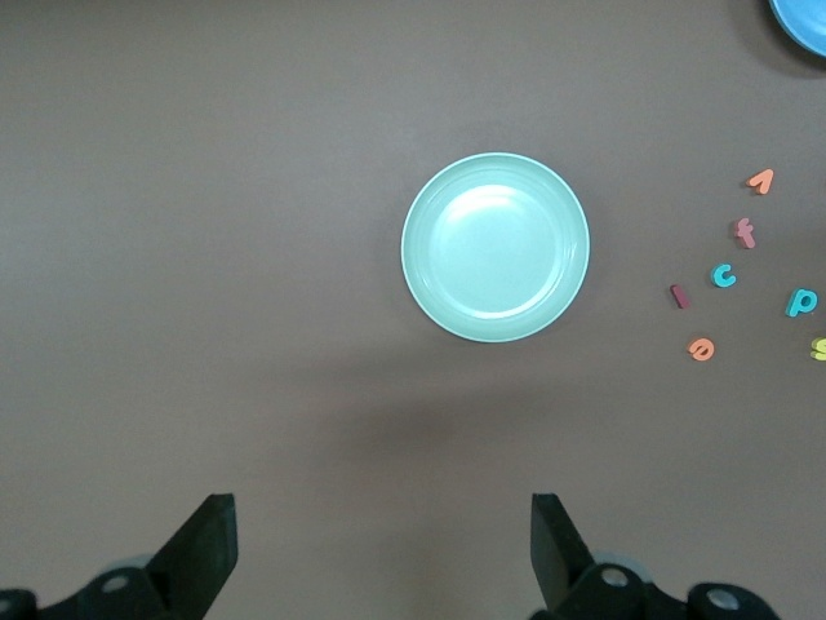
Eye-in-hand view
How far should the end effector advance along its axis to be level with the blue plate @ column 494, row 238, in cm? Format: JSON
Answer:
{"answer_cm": 38.8}
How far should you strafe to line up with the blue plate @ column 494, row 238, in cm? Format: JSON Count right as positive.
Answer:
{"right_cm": 9.4}
